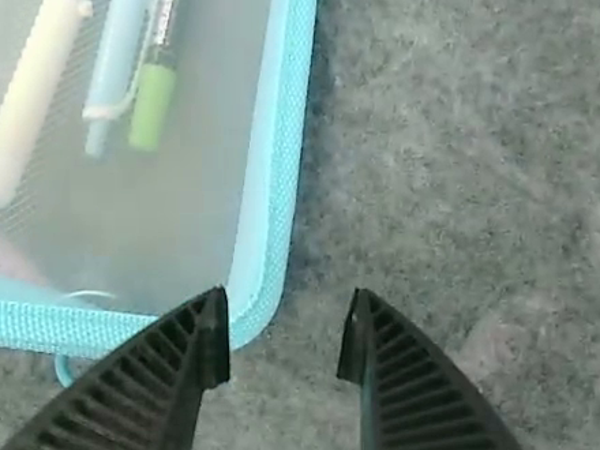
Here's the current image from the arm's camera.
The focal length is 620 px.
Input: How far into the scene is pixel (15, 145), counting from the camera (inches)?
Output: 7.5
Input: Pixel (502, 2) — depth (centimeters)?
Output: 21.6
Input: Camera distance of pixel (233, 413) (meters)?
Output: 0.195
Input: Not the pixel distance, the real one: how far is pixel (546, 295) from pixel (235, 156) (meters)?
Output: 0.112
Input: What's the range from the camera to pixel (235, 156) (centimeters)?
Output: 20.1
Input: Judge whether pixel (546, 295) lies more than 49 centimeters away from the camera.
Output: no
